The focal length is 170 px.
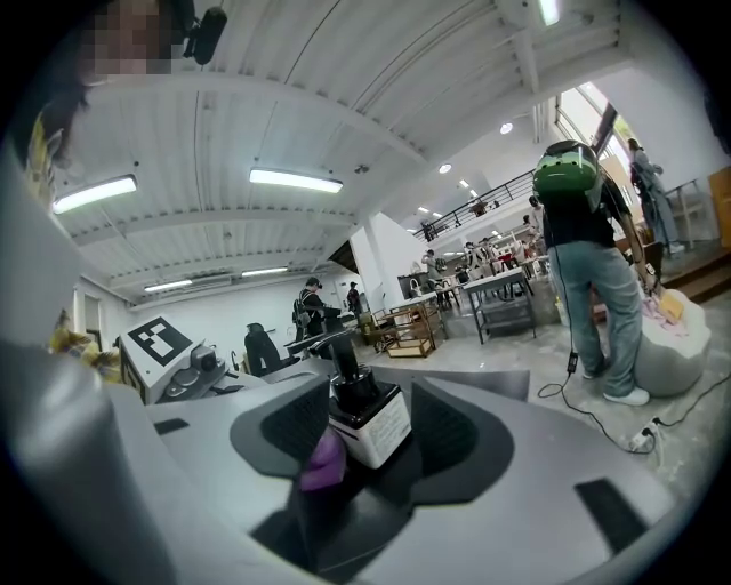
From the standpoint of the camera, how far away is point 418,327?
2807 mm

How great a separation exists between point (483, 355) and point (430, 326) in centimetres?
101.1

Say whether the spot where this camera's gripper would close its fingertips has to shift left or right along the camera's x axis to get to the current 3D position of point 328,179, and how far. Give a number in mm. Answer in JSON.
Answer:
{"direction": "left", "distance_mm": 535}

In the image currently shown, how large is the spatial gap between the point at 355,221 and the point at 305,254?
1.868m

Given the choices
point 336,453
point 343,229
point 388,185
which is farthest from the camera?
point 343,229

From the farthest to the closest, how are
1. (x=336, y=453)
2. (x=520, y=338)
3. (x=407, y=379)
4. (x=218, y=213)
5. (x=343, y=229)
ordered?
(x=343, y=229) → (x=218, y=213) → (x=520, y=338) → (x=407, y=379) → (x=336, y=453)

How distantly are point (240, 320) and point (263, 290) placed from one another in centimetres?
106.6

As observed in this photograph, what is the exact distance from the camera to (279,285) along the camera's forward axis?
478.9 cm

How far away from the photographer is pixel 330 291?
5357 millimetres

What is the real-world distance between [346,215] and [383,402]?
387.2 centimetres

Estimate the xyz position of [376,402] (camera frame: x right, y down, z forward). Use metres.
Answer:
(0.006, 0.100, 0.143)

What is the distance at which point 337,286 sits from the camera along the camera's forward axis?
5516 mm

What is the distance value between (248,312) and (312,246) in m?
2.617

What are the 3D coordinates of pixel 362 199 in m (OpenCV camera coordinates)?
(-0.139, -1.863, 3.166)

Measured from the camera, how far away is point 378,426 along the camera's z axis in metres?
0.131

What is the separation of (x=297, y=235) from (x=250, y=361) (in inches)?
111.10

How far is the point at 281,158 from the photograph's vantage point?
1.676 metres

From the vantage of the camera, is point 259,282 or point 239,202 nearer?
point 239,202

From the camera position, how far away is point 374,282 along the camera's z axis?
13.698ft

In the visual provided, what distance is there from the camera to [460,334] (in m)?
2.423

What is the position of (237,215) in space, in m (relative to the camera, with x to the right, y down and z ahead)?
(-2.087, -1.230, 2.188)

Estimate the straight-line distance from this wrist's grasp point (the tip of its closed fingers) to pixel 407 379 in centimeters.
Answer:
24.9

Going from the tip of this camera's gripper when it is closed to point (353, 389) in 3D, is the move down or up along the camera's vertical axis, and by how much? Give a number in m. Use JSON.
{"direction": "down", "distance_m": 0.035}

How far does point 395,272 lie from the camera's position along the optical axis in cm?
345.4

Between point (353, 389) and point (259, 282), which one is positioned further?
point (259, 282)

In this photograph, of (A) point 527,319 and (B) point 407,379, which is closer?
(B) point 407,379

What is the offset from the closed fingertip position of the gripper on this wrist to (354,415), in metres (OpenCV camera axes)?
(-0.006, 0.052, 0.024)
